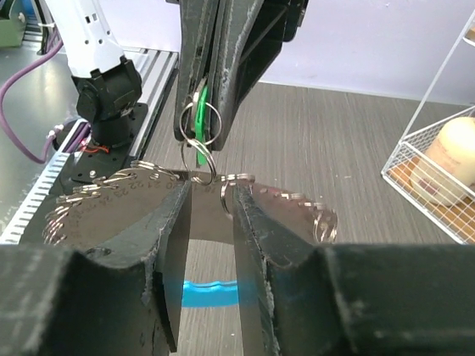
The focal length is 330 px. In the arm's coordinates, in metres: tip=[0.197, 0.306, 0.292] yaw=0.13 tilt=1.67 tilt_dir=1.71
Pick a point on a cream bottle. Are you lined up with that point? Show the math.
Cream bottle: at (457, 148)
Where the gripper would land if it went straight down: below the picture
Gap right in the picture: about 0.327 m
Gap up in the picture: about 0.214 m
Picture right, in the arm's axes = (cos(yaw), sin(yaw)) = (cos(0.13), sin(0.13)) = (0.992, 0.130)
Picture up, in the arm's axes = (-sin(yaw), cos(yaw)) = (-0.130, 0.992)
Move = gap right * picture right + gap up * picture up = 0.327 * (0.992, 0.130) + 0.214 * (-0.130, 0.992) = (0.297, 0.255) m
Target = tip + move = (0.197, 0.306) + (0.297, 0.255) = (0.494, 0.561) m
Length of the move = sqrt(0.297^2 + 0.255^2) = 0.391 m
Lined up (within 0.02 m)? 0.391 >= 0.02, so no
